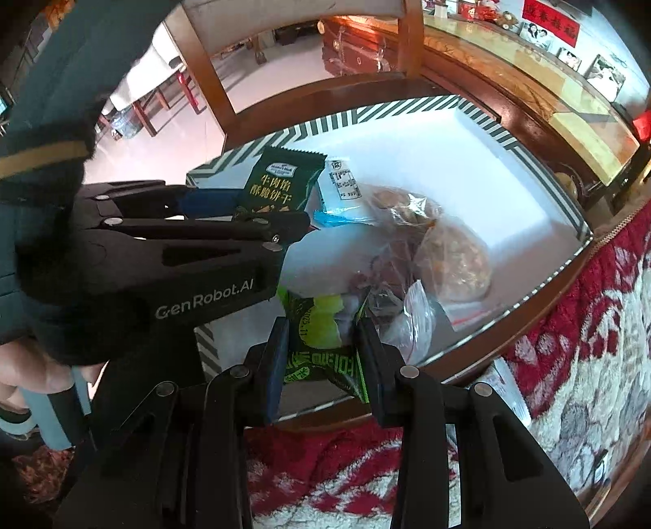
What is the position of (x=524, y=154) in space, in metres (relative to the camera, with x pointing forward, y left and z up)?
(0.173, -0.205, 0.113)

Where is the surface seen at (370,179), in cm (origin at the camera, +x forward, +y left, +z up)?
(21.2, -4.3, 7.7)

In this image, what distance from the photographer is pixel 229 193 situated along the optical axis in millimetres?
148

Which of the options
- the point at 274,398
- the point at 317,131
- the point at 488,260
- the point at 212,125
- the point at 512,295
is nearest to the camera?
the point at 274,398

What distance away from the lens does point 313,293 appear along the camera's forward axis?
0.566 ft

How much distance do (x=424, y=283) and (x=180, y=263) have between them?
108 mm

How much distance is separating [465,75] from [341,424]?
0.70m

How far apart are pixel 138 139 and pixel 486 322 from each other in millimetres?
1957

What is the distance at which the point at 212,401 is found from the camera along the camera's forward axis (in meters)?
0.06

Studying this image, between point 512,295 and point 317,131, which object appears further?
point 317,131

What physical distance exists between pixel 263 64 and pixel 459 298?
2.02 m

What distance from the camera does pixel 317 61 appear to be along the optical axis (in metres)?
1.27

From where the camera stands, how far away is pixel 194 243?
2.62 inches

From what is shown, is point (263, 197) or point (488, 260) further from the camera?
point (263, 197)

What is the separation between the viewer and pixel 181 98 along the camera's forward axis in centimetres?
134.5

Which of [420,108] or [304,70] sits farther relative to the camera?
[304,70]

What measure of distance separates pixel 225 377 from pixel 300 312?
5.1 centimetres

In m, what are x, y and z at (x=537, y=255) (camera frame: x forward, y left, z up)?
(0.158, -0.187, 0.009)

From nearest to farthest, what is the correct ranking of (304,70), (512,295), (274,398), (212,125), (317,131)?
(274,398) → (512,295) → (317,131) → (212,125) → (304,70)

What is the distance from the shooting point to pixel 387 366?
8.0cm

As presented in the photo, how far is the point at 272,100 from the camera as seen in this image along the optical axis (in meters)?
0.31

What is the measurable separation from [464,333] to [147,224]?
15.3 cm

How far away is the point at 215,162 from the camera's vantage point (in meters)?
0.21
